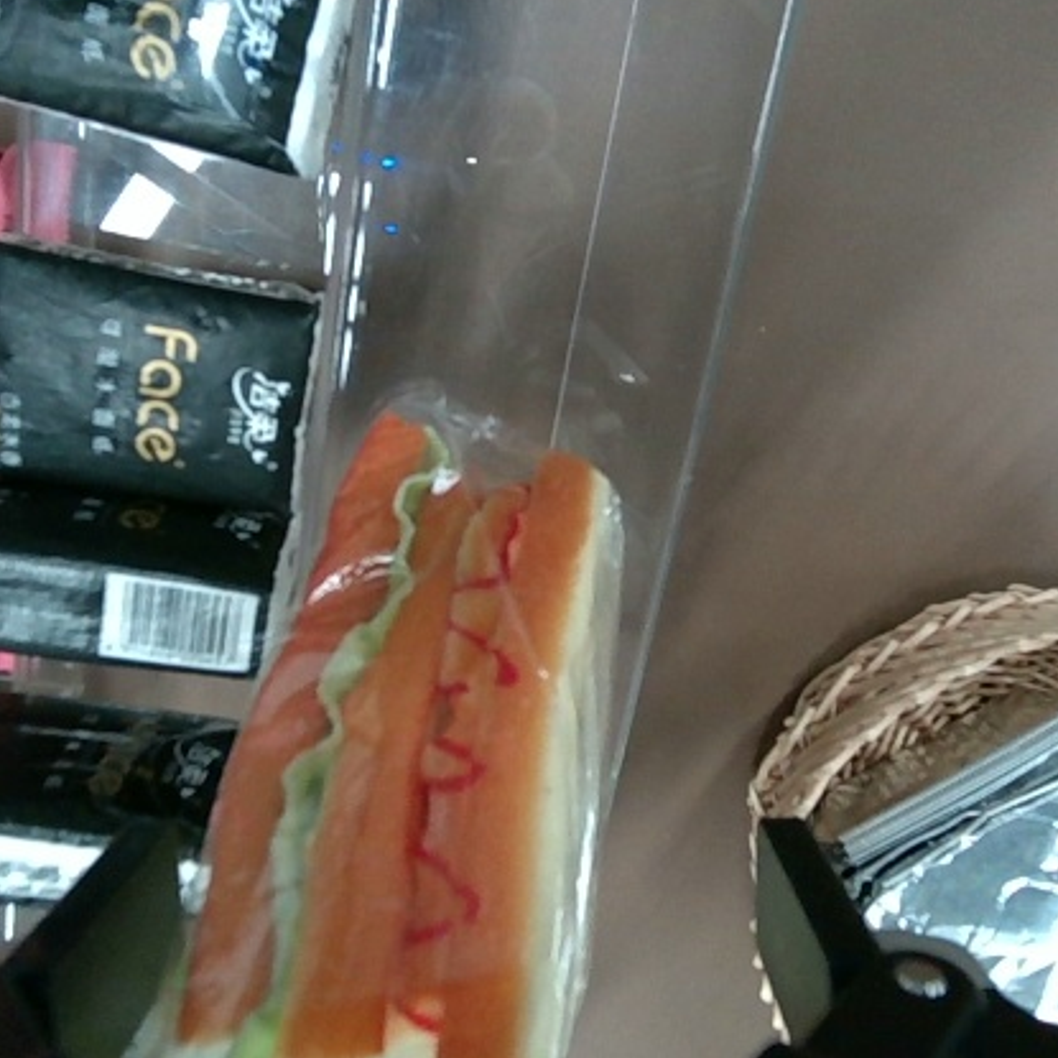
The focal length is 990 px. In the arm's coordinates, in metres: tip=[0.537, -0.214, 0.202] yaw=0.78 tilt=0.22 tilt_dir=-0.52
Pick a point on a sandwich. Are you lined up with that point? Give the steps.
Sandwich: pixel (437, 745)
Going straight down, the gripper lands at: (477, 828)
Gap right in the image ≈ -0.005 m
Gap up in the image ≈ 0.023 m
Image right, in the arm's axes = (cos(yaw), sin(yaw)) = (cos(0.78), sin(0.78)) = (0.711, 0.703)
Image up, in the arm's axes = (-sin(yaw), cos(yaw)) = (-0.703, 0.711)
Move = gap right × image right + gap up × image up = -0.005 × (0.711, 0.703) + 0.023 × (-0.703, 0.711) = (-0.020, 0.013) m
Target = tip + move = (0.537, -0.214) + (-0.020, 0.013) = (0.517, -0.201) m
Distance to move = √((-0.020)² + 0.013²) = 0.024 m
Lined up (within 0.02 m)? 0.024 ≥ 0.02, so no
